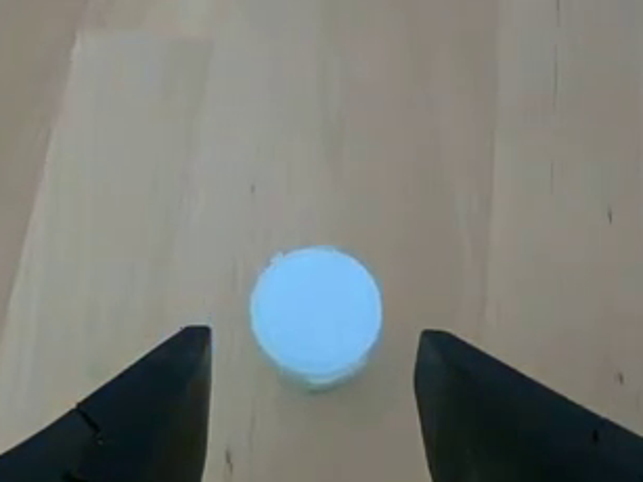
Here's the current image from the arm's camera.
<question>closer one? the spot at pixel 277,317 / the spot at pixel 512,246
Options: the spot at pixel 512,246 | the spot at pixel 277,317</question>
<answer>the spot at pixel 277,317</answer>
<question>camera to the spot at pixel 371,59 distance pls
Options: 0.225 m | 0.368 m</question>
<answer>0.225 m</answer>
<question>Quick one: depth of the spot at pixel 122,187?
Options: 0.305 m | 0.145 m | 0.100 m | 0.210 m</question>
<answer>0.210 m</answer>
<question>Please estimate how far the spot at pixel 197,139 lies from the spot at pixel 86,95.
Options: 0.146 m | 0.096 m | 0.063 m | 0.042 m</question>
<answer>0.042 m</answer>
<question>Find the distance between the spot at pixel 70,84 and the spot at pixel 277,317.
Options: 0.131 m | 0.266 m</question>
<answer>0.131 m</answer>
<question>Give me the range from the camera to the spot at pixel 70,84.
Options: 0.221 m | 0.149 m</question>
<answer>0.221 m</answer>
